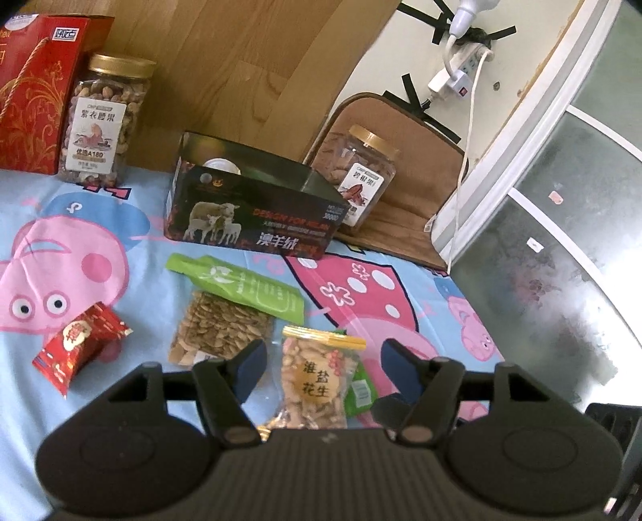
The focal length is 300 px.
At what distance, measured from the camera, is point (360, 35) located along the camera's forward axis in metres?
0.346

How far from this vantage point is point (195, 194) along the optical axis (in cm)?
24.0

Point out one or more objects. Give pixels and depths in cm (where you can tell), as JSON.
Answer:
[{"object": "open dark sheep-print box", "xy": [257, 209], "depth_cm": 28.1}, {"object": "red snack packet", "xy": [80, 349], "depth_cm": 11.9}, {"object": "red gift box", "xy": [32, 96]}]

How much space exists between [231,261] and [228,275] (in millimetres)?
36

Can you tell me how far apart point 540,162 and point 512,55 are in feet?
0.822

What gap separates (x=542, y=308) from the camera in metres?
0.478

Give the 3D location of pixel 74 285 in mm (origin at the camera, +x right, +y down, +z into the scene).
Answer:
(-188, 7, 161)

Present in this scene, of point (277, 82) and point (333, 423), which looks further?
point (277, 82)

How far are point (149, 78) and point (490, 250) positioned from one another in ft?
2.248

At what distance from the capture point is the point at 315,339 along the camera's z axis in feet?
0.678

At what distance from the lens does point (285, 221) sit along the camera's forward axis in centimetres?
30.6

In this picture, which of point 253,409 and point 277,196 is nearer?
point 253,409

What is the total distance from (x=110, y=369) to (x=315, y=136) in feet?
1.454

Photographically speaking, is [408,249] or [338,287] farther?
[408,249]

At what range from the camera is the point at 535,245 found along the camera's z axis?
0.505 metres

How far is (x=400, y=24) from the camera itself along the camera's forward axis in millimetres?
345

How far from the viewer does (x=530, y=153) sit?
20.08 inches

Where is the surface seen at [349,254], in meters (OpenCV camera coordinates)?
(0.029, -0.031, 0.424)
